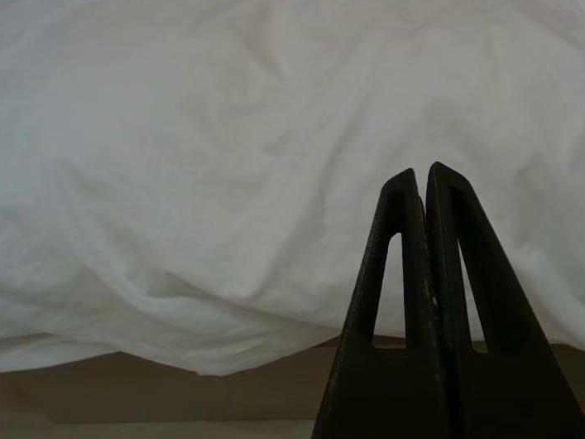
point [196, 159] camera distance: 44.9 centimetres.
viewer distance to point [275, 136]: 44.9 centimetres.
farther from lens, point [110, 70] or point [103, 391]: Point [103, 391].
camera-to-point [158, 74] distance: 48.8 centimetres.
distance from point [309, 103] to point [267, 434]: 61.8 centimetres.
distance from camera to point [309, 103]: 44.9 centimetres.
